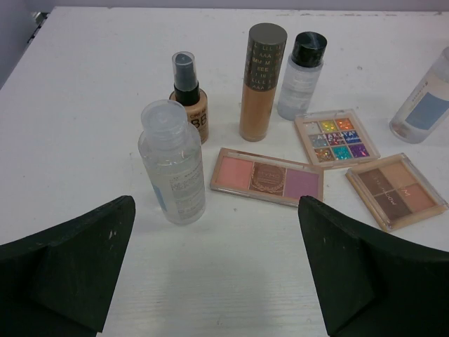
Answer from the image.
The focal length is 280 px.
left or right for the taller tan bottle at [267, 38]
Tell me briefly.
Right, judging by the image.
how far left-right is the multicoloured palette at [335, 140] relative to the hand
Tell me briefly.
That's 12.3 centimeters right.
How far ahead of your fingertips is the brown palette at [400, 196], counting only the way the gripper faces? Tell me briefly.
6.2 centimeters in the pointing direction.
Estimate how far the brown palette at [400, 196] sits to the left or right of the gripper tips. Tell me briefly.
About 17.0 centimeters right, I think.
